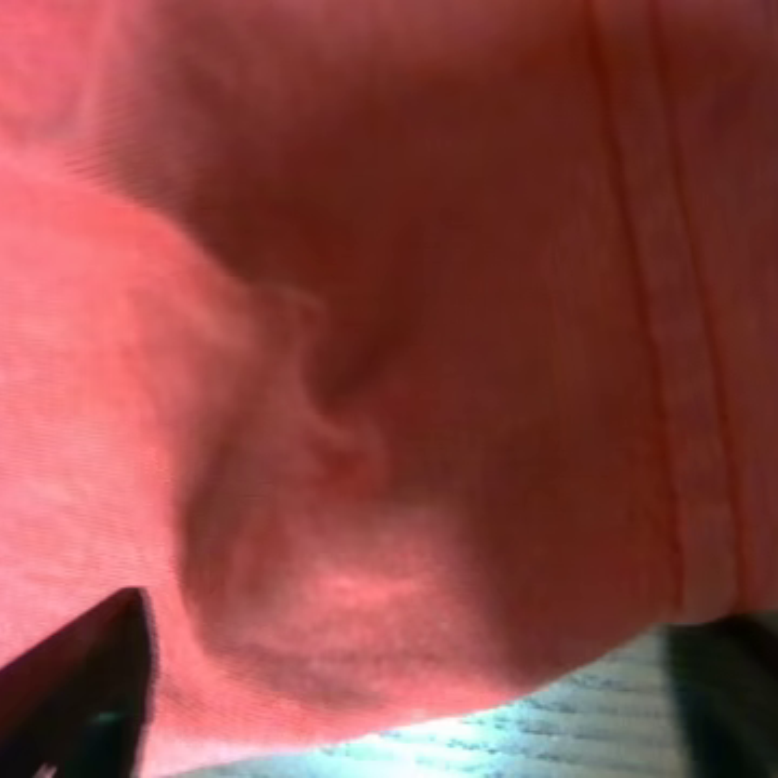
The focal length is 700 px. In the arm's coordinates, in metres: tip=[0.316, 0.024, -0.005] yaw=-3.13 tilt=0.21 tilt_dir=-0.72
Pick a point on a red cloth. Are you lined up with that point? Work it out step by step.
Red cloth: at (346, 316)
Going straight down, the gripper lands at: (406, 628)
Error right in the image ≈ -0.008 m
Error up in the image ≈ 0.044 m
Image right, in the arm's axes = (cos(yaw), sin(yaw)) = (cos(-3.13), sin(-3.13)) = (-1.000, -0.012)
Image up, in the arm's axes = (-sin(yaw), cos(yaw)) = (0.012, -1.000)
Move = error right × image right + error up × image up = -0.008 × (-1.000, -0.012) + 0.044 × (0.012, -1.000) = (0.009, -0.044) m
Goal = tip + move = (0.316, 0.024) + (0.009, -0.044) = (0.325, -0.020) m
Distance to move = √(0.009² + (-0.044)²) = 0.045 m
Lined up (within 0.02 m)? 0.045 ≥ 0.02, so no
